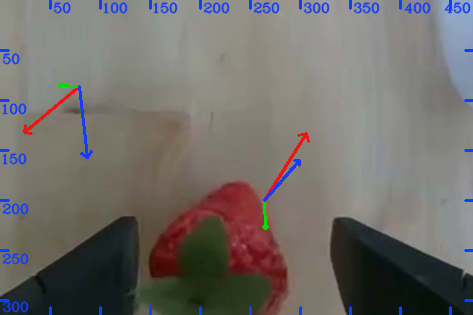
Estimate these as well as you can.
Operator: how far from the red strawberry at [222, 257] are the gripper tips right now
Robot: 0.5 in.
